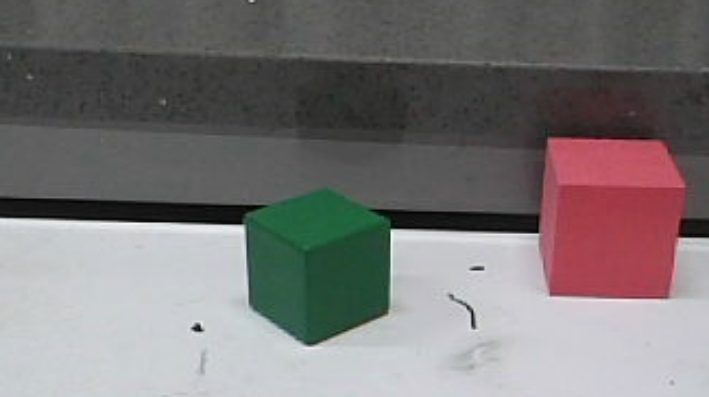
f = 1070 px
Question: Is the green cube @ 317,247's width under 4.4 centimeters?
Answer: Nope.

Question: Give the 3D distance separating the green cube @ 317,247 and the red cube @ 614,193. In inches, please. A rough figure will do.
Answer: I'd say 6 inches.

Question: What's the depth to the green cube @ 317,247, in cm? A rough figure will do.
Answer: Approximately 46 centimeters.

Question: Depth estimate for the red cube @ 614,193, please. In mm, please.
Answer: Roughly 498 millimeters.

